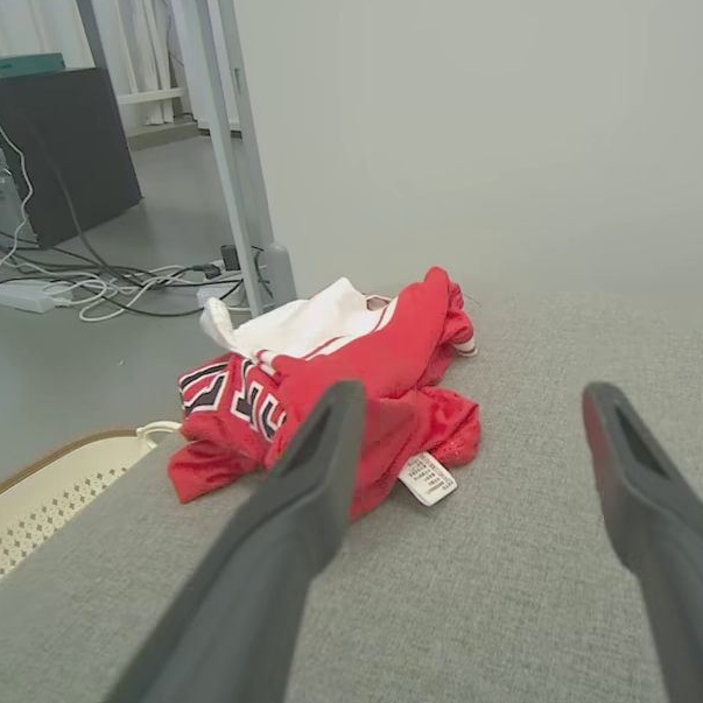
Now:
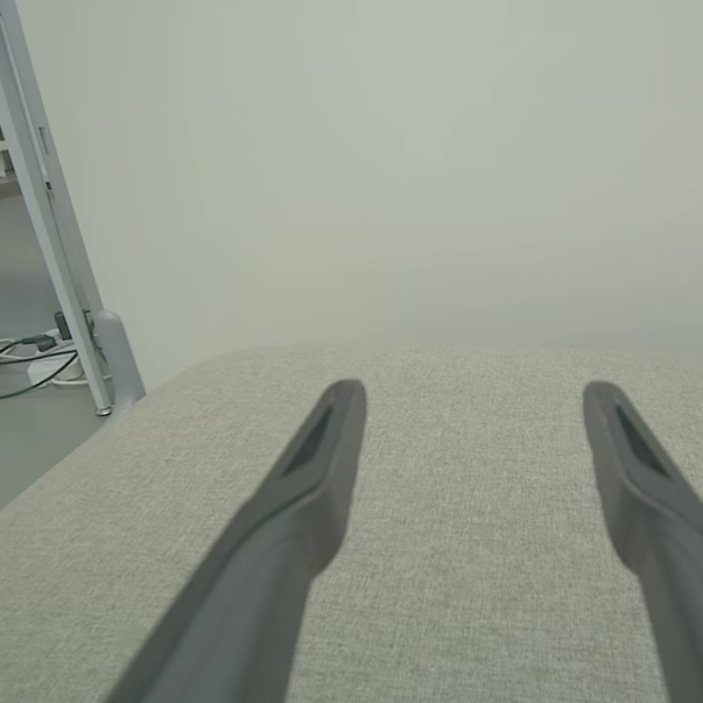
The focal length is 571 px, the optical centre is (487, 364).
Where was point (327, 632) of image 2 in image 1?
[539, 518]
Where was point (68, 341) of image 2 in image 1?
[233, 271]
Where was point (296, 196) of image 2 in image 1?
[461, 143]
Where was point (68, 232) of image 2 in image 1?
[249, 168]
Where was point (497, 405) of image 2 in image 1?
[676, 347]
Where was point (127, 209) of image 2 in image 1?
[304, 148]
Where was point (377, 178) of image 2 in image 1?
[542, 128]
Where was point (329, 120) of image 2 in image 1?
[502, 68]
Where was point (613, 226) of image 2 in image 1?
out of view
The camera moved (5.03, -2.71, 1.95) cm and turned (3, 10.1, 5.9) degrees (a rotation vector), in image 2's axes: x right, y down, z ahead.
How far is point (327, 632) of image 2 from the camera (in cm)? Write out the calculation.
Match in image 1: (539, 518)
Lens distortion: small
Without the rotation = (539, 518) rotated by (-3, -10.1, -5.9) degrees = (456, 549)
Parallax in x = 456 - 327 = 129 px
Pixels from centre = 456 - 487 = -31 px
Depth = (focal length * move right - pixels from centre * move ahead) / parallax = (571 * 5.03 - (-31) * 1.95) / 129 = (2872.13 - (-60.45)) / 129 = 2932.58 / 129 = 22.7 cm
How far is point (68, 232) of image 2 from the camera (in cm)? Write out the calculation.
Match in image 1: (249, 168)
Lens distortion: too large to triangulate
Depth ≈ 82.2 cm
